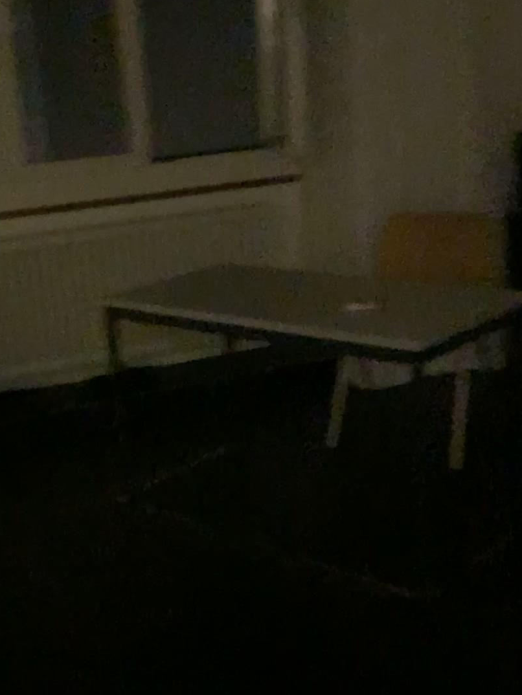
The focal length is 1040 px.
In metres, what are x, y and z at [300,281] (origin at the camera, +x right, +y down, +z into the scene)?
(0.13, -0.22, 3.44)

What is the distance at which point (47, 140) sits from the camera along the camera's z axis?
14.2ft

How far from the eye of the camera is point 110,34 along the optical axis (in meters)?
4.32

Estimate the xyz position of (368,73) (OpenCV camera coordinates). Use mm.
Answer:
(441, -1135, 4335)

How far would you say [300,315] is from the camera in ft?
9.82

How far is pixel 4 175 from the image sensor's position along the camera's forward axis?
14.0 feet

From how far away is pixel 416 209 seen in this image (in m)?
4.56

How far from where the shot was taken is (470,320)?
295cm

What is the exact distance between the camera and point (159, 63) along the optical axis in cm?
443

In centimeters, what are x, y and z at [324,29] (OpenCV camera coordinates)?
(26, -131, 432)

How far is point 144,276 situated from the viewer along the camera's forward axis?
4.44 meters

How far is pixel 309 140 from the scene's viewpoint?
14.8 ft
